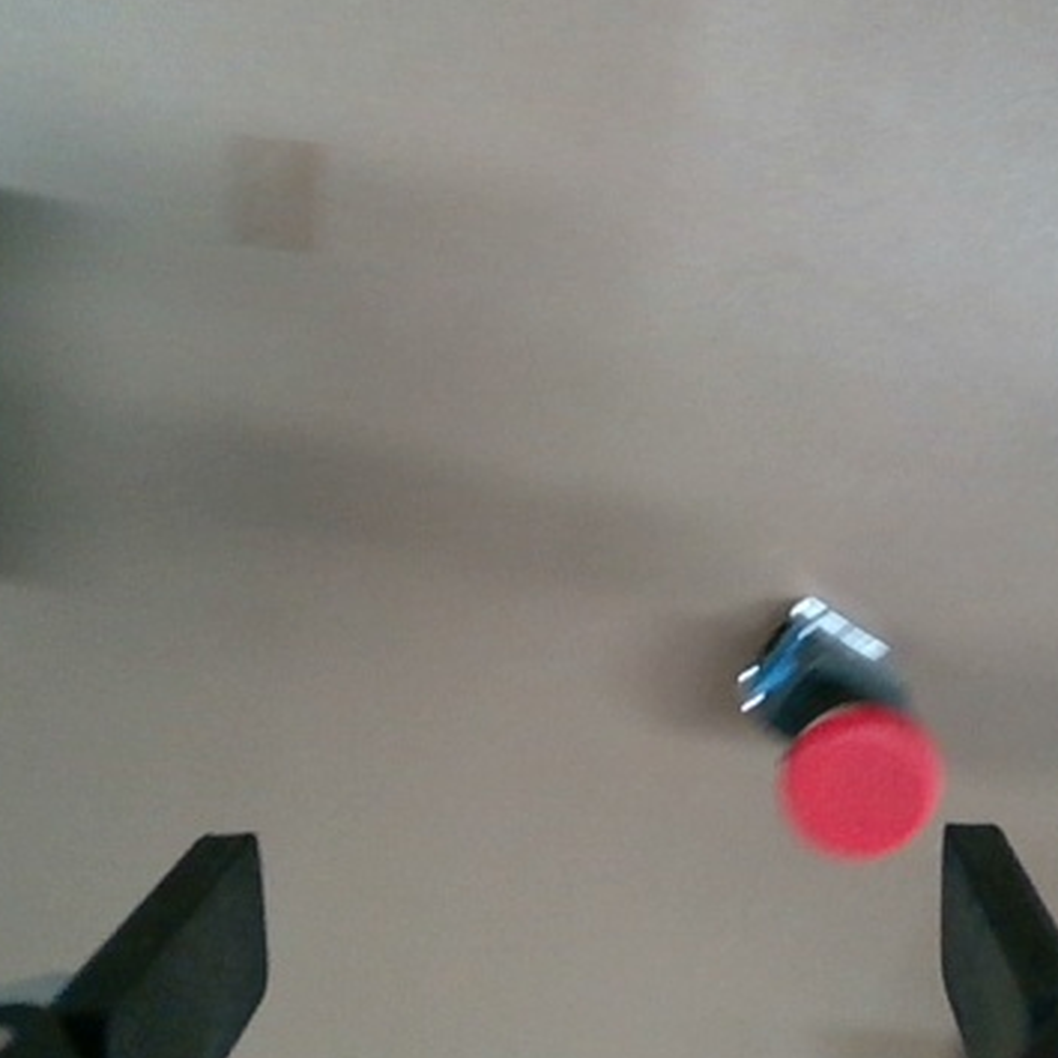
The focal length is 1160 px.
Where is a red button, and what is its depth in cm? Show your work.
Position in the image: (862, 781)
Edges: (805, 838), (917, 726)
Apparent span = √((917 − 805)² + (838 − 726)²) = 158 px
True span ≈ 4.0 cm
Depth = focal length × true span / apparent span = 1160 × 4.0 / 158 = 29.4 cm
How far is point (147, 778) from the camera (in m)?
0.357
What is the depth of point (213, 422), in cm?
33.3
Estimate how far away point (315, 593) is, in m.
0.346
